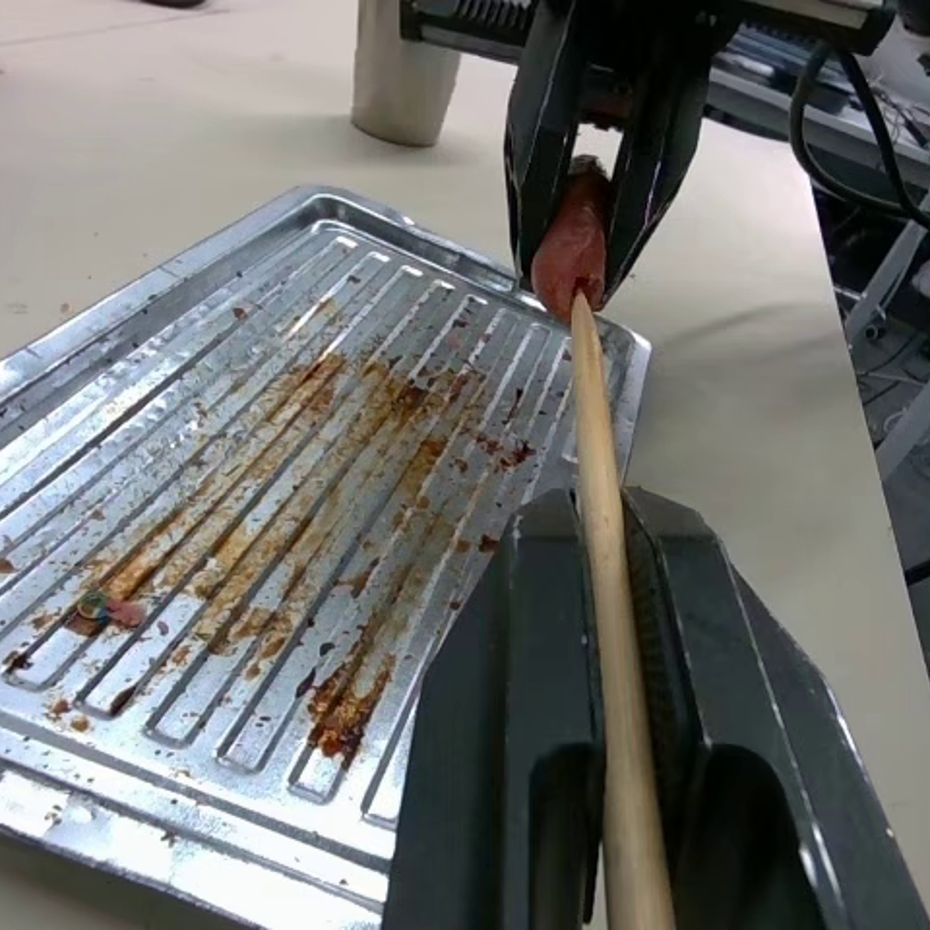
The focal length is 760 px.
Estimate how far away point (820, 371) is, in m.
0.339
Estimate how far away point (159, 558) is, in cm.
15.7
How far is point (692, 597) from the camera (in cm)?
7.0
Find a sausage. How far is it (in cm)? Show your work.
Pixel: (574, 237)
Edges: (545, 236), (606, 243)
Apparent size = √((606 − 545)² + (243 − 236)²) = 61 px
Real size ≈ 1.4 cm
Distance from the camera = focal length × real size / apparent size = 760 × 1.4 / 61 = 17.4 cm
